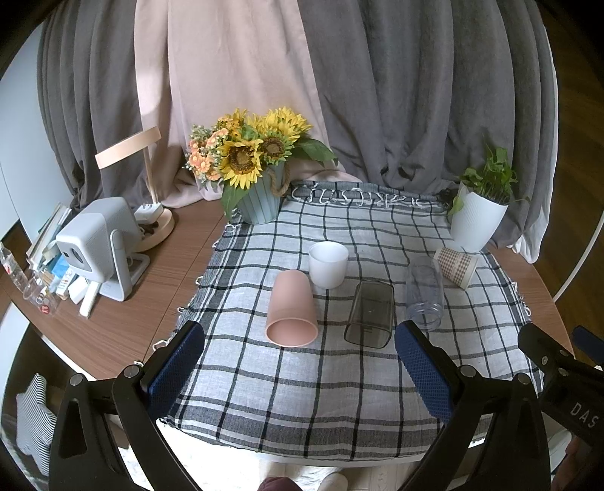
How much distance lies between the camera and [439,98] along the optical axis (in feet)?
1.206

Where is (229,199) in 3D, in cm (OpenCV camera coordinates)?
(-14.1, -11.4, 44.6)

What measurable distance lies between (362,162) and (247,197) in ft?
1.120

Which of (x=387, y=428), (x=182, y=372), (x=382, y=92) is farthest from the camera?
(x=382, y=92)

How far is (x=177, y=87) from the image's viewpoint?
1.424 feet

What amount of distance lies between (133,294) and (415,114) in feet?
2.633

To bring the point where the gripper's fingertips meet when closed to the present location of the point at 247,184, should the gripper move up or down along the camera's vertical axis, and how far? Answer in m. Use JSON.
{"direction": "up", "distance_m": 0.167}

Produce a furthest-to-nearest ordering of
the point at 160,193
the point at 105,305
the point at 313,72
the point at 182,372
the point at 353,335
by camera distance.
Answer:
1. the point at 160,193
2. the point at 313,72
3. the point at 105,305
4. the point at 353,335
5. the point at 182,372

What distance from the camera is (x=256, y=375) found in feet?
0.984

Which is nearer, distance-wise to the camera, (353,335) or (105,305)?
(353,335)

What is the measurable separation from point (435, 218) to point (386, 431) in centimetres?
57.5

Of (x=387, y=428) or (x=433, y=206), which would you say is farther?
(x=433, y=206)

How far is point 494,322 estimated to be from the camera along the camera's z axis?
1.076ft

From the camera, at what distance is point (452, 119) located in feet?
1.510

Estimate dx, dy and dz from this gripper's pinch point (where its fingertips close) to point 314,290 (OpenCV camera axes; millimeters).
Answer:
(28, 27, 287)

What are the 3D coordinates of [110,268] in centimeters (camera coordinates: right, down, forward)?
(-37.7, 2.4, 34.9)

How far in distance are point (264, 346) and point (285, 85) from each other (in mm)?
564

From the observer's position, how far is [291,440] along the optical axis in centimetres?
22.9

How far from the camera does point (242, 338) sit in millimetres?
347

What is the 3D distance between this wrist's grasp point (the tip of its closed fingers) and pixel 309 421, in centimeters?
21.7

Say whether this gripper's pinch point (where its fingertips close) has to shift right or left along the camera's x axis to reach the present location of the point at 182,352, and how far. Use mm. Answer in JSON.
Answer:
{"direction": "left", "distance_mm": 49}

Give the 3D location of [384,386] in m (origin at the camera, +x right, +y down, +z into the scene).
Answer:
(0.121, 0.187, 0.278)

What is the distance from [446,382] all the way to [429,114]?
1.890 ft

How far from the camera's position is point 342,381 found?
29.2cm

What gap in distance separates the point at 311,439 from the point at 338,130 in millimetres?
695

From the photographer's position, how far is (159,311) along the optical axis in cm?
38.5

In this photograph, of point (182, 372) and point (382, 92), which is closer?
point (182, 372)
